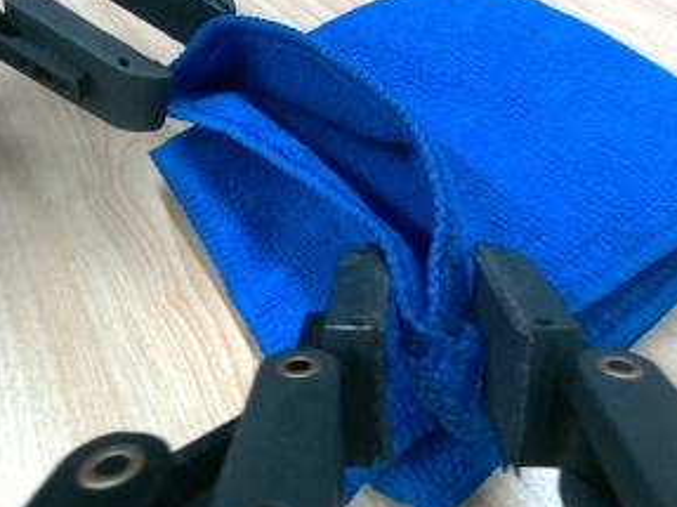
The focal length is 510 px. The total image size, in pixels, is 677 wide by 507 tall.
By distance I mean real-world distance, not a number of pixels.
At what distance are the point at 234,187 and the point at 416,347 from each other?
92 mm

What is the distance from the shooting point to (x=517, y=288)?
0.262 feet

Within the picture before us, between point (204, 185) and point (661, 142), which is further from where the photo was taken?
point (204, 185)

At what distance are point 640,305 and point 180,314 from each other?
0.127m

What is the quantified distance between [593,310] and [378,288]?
56mm

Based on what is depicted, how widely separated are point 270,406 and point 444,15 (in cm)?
16.9

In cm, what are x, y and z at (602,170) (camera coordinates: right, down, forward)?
(7.3, -2.3, 13.5)

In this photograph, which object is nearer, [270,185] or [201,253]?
[270,185]

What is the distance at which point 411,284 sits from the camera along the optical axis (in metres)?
0.094

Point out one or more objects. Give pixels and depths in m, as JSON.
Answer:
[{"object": "bunched hem", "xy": [439, 324], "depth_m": 0.089}]

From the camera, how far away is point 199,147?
176 mm

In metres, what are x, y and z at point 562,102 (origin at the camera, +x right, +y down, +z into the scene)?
(0.069, -0.047, 0.152)

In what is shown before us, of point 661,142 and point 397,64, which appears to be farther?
point 397,64

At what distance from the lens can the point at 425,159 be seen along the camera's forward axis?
0.107m

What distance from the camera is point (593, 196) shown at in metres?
0.131

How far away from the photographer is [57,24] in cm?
13.4

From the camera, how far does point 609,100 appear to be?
0.483 feet

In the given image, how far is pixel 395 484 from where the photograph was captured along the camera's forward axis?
0.317ft
